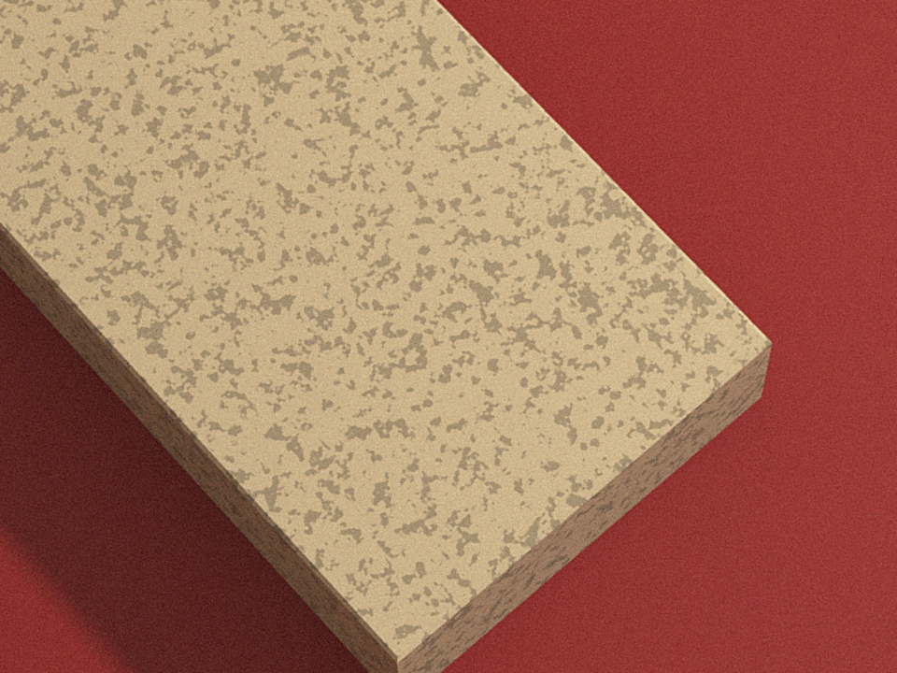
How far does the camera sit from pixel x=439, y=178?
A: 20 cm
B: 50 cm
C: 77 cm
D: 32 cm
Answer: C
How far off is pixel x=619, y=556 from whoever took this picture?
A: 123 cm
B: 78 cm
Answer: B
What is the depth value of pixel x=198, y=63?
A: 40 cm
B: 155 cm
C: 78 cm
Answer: C
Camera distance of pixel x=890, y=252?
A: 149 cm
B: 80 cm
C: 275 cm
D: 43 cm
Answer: B
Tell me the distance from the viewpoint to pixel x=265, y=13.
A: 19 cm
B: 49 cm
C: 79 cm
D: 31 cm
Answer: C
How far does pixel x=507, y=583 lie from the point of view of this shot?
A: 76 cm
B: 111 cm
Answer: A
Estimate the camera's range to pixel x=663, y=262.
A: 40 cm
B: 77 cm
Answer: B
